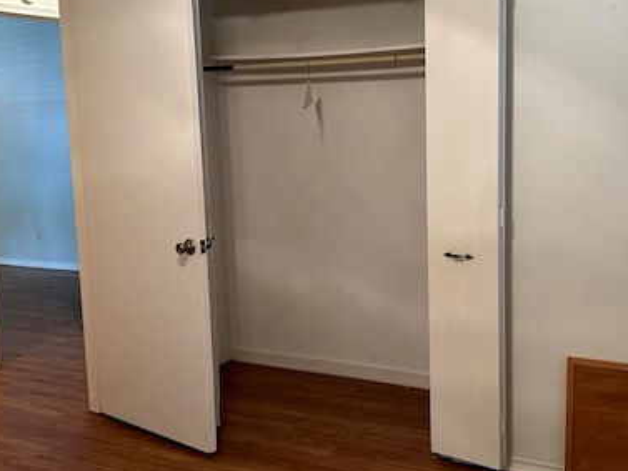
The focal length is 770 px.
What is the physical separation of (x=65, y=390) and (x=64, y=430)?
22.3 inches

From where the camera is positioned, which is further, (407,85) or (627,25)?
(407,85)

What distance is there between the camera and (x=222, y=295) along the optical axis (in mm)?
4627

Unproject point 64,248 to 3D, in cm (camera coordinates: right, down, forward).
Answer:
(-236, 13, 744)

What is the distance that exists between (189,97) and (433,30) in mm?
1021

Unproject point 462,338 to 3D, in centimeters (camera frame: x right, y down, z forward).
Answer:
(58, 41, 300)

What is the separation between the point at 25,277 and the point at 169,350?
13.9 ft

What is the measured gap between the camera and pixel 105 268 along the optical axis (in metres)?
3.67

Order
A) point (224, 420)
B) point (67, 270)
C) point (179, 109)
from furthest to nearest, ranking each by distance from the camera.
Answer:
point (67, 270), point (224, 420), point (179, 109)

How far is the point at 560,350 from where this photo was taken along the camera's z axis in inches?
115

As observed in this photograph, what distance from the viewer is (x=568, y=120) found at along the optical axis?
2.76 metres

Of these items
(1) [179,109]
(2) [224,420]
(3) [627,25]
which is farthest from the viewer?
(2) [224,420]

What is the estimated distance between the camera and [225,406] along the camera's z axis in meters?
3.92

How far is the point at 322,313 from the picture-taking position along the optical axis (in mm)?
4343

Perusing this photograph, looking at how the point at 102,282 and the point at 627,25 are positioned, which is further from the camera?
the point at 102,282

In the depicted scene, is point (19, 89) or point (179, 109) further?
point (19, 89)

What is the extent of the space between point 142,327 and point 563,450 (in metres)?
1.89

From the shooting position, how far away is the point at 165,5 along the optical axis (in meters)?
3.15

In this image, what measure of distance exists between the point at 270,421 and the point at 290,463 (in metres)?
0.48

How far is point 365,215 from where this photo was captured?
4.13 metres

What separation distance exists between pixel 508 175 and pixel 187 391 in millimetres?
1649

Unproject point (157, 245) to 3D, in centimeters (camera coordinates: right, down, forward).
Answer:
(-68, 4, 339)

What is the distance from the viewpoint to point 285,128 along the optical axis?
4286 millimetres
